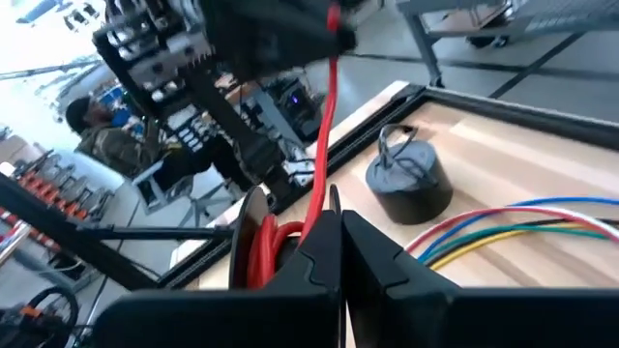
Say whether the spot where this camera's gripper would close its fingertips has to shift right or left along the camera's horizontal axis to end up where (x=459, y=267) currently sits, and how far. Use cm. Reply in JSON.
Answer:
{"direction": "right", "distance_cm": 16.8}

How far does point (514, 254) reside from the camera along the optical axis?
0.341 meters

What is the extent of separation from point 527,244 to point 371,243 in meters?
0.352

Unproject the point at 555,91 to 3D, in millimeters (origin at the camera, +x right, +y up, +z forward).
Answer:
(1270, 411, 1585)

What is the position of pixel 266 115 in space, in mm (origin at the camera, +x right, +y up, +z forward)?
(-299, 402, 2239)

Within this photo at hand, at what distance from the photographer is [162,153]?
2.323 metres

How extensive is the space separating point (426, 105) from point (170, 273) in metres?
0.681

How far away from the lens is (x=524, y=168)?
1.362 feet

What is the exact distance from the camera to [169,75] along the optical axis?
0.180m

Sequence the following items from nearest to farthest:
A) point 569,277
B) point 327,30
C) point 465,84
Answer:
1. point 327,30
2. point 569,277
3. point 465,84

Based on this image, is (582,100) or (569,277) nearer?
(569,277)

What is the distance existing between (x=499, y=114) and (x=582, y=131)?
0.130m

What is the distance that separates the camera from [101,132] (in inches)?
84.23

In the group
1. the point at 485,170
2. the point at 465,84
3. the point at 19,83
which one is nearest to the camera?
the point at 485,170

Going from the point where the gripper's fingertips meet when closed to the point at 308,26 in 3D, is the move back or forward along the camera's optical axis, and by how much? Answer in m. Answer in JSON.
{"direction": "forward", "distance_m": 0.032}

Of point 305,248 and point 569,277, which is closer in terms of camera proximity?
point 305,248

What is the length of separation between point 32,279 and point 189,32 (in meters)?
3.974

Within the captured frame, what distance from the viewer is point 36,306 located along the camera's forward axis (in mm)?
2644

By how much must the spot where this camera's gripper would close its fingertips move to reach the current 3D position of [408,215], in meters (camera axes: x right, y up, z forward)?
(0.131, -0.043, 0.331)

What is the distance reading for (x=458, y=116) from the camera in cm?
57.8

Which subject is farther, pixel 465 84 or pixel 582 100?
pixel 465 84

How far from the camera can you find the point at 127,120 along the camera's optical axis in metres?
2.292

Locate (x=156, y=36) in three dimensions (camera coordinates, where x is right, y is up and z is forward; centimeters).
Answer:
(-8.3, 7.4, 17.0)

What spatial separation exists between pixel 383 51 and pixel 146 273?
3474 millimetres

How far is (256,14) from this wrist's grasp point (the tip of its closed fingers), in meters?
0.112

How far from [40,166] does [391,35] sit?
4932 millimetres

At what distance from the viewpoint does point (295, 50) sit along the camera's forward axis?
15.6cm
